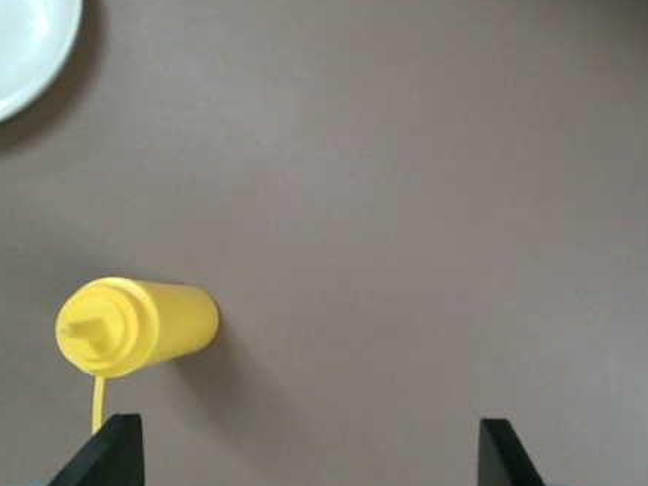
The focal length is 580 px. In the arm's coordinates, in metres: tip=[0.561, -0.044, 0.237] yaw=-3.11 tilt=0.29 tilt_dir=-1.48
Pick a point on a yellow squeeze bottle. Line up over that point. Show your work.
Yellow squeeze bottle: at (120, 326)
Spot straight below the gripper: (342, 365)
Offset right in the image ~ -0.096 m
Offset up in the image ~ 0.029 m
Image right, in the arm's axes = (cos(yaw), sin(yaw)) = (cos(-3.11), sin(-3.11)) = (-1.000, -0.032)
Image up, in the arm's axes = (-sin(yaw), cos(yaw)) = (0.032, -1.000)
Move = offset right * image right + offset up * image up = -0.096 * (-1.000, -0.032) + 0.029 * (0.032, -1.000) = (0.097, -0.026) m
Target = tip + move = (0.561, -0.044) + (0.097, -0.026) = (0.658, -0.070) m
Length of the move = sqrt(0.097**2 + (-0.026)**2) = 0.100 m
Lined up before moving (within 0.02 m)? 0.100 >= 0.02, so no
